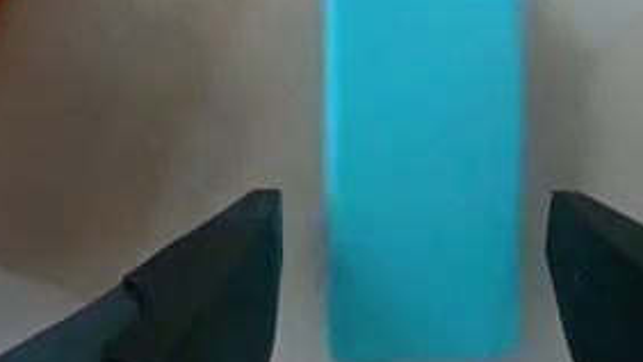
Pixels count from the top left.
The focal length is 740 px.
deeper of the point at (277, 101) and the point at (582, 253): the point at (277, 101)
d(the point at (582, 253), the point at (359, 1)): 1.8 inches
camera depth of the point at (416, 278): 4.1 inches
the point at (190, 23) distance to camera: 4.6 inches
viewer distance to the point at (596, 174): 4.9 inches
